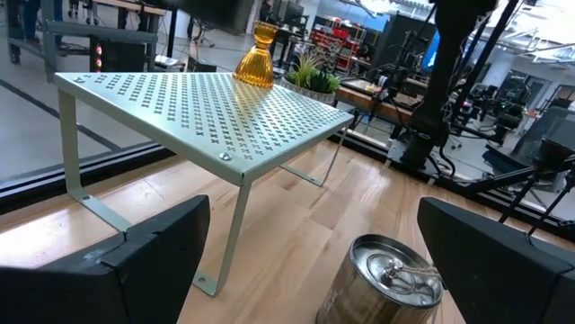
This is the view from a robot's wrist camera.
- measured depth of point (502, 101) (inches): 103.5
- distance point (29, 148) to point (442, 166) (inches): 89.4
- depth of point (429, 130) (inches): 26.5
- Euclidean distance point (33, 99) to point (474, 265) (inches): 125.9
